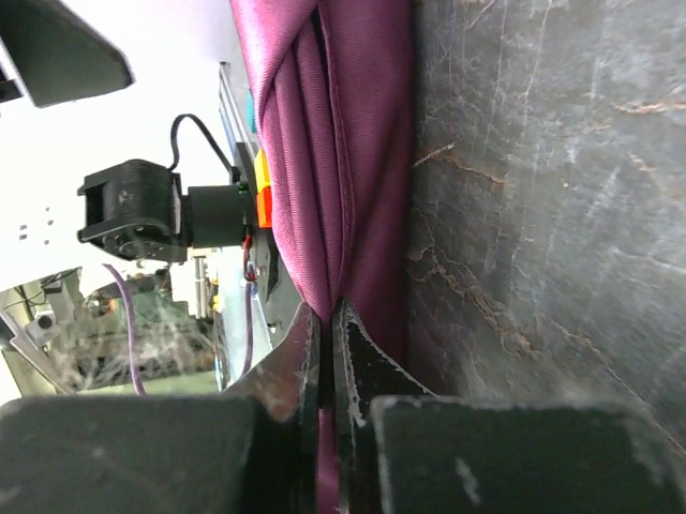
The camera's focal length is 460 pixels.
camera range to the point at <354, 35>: 13.5 centimetres
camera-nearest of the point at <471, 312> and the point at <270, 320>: The point at <471, 312>
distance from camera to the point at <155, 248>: 41.4 centimetres
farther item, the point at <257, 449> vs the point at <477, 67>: The point at <477, 67>
